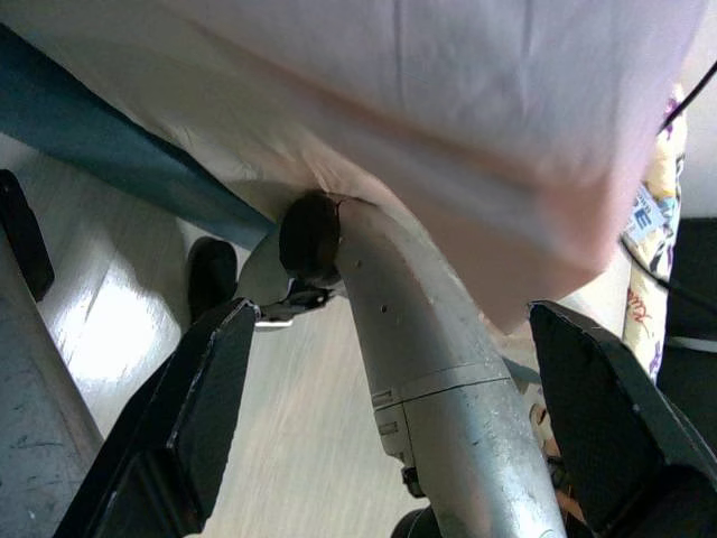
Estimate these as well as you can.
What's the z-distance of the spot at x=176, y=407 from the camera?
The camera is 7.3 centimeters from the spot at x=176, y=407.

distance from camera to the spot at x=245, y=317?
Approximately 10.1 centimeters.

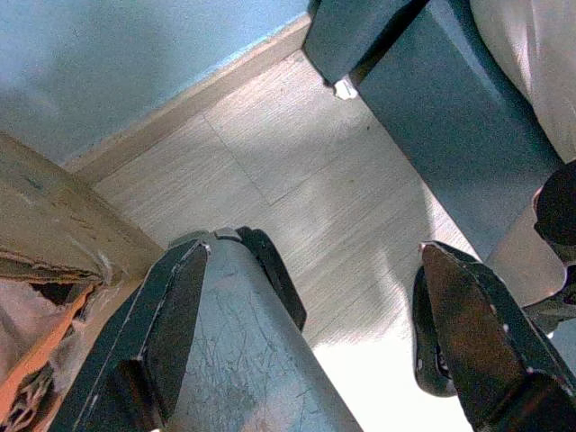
What's the z-distance of the spot at x=259, y=117 from the camera?
The camera is 57.2 centimeters from the spot at x=259, y=117.

distance from camera to the spot at x=296, y=262?
Approximately 53.3 centimeters.

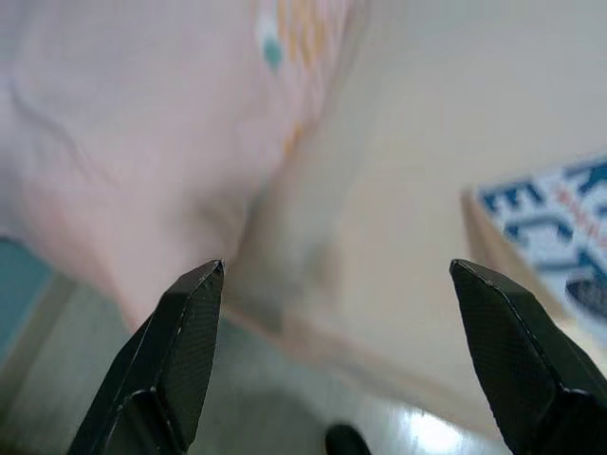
What's the z-distance of the spot at x=50, y=335 from the camera?
The camera is 87.1 centimeters from the spot at x=50, y=335.

distance from camera to the spot at x=144, y=100?
Approximately 24.0 centimeters.

